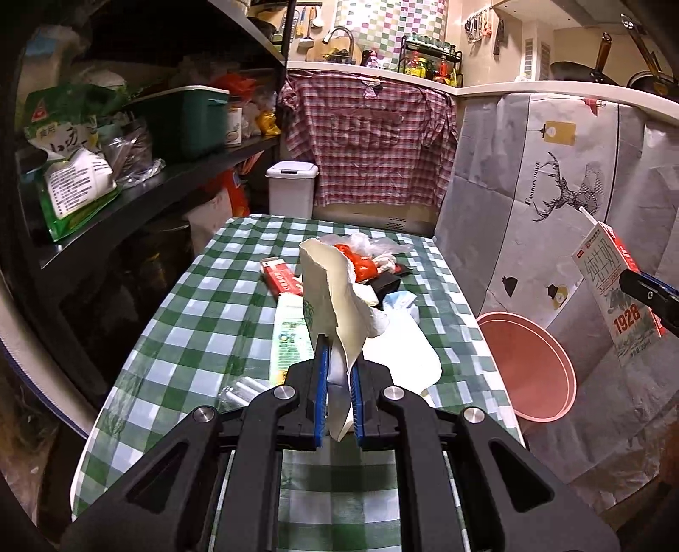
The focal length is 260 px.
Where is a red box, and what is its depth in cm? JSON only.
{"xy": [279, 277], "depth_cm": 37.0}
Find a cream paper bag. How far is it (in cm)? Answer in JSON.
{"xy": [335, 313], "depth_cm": 11.5}
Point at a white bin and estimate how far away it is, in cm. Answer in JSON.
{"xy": [291, 179], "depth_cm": 94.9}
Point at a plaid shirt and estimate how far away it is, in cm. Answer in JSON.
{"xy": [378, 146], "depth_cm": 108.9}
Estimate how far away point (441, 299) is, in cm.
40.7
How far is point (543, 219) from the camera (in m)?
0.500
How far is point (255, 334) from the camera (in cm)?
30.6
